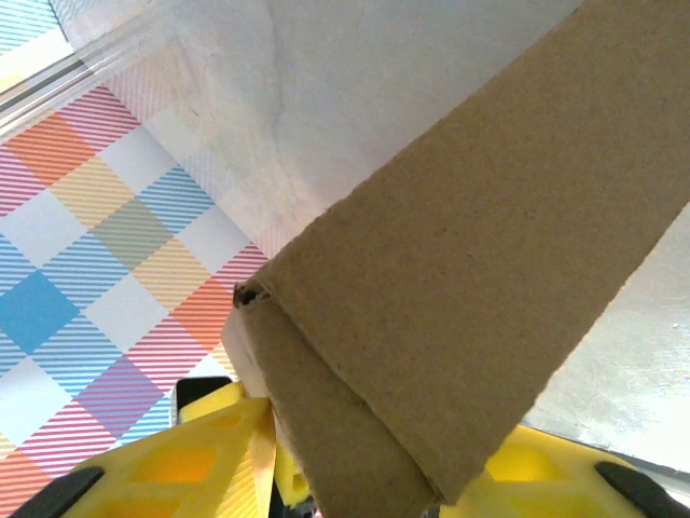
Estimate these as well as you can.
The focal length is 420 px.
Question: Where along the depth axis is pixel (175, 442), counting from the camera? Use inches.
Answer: Its depth is about 2.8 inches.

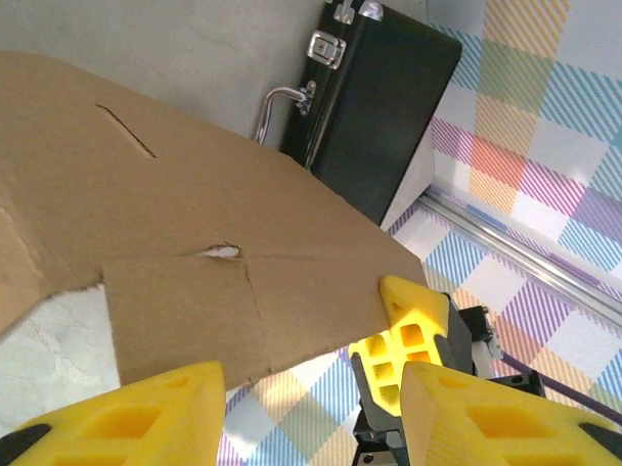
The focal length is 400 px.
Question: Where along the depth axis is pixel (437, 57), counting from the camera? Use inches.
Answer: Its depth is about 17.9 inches.

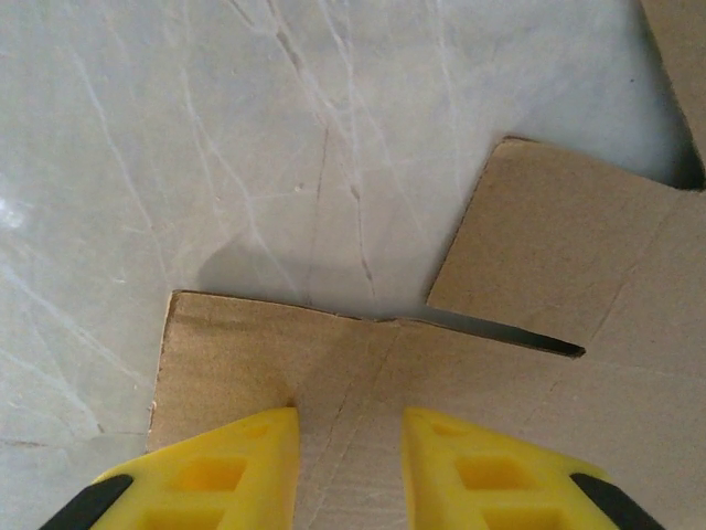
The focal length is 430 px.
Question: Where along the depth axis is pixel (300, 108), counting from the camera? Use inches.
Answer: Its depth is about 2.5 inches.

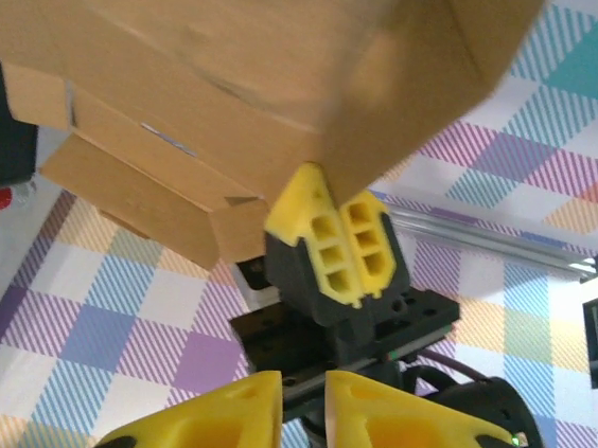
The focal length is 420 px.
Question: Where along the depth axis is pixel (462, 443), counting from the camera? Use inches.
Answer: Its depth is about 2.4 inches.

